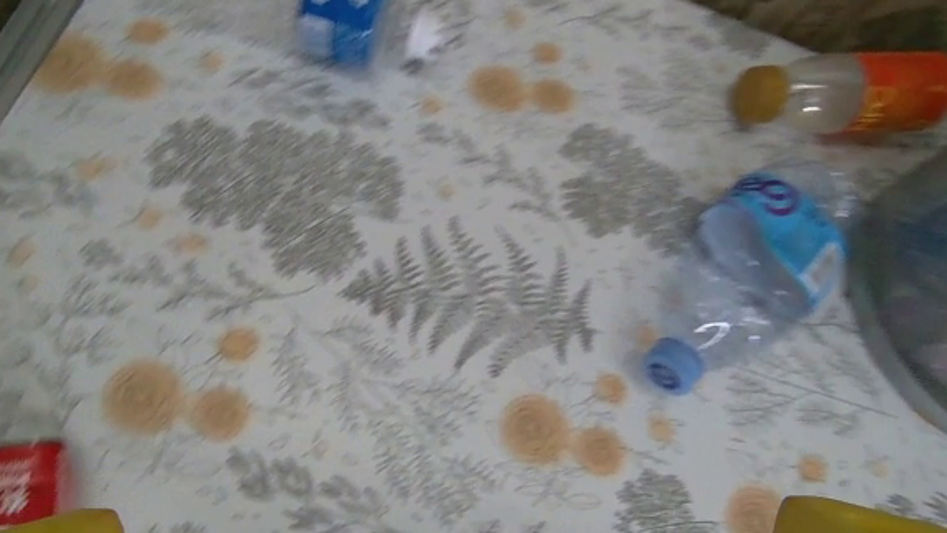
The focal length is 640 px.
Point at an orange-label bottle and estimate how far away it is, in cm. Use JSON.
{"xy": [873, 91], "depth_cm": 45.0}
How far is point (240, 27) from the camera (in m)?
0.430
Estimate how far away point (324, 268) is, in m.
0.382
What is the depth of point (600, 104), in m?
0.467
